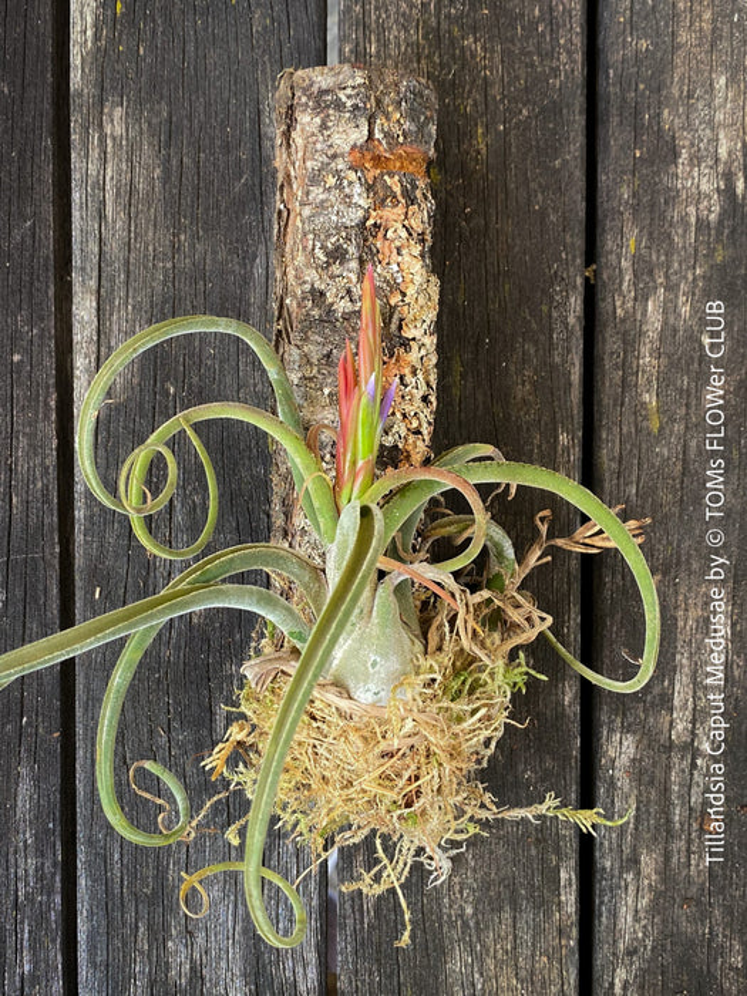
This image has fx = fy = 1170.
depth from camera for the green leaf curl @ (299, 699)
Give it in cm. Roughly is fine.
From the look of it, the green leaf curl @ (299, 699) is 37 centimetres from the camera.
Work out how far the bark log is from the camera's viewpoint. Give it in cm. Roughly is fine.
Seen from the camera, the bark log lies at a depth of 47 centimetres.
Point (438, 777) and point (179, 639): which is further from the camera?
Of point (438, 777) and point (179, 639), the one sitting further away is point (179, 639).
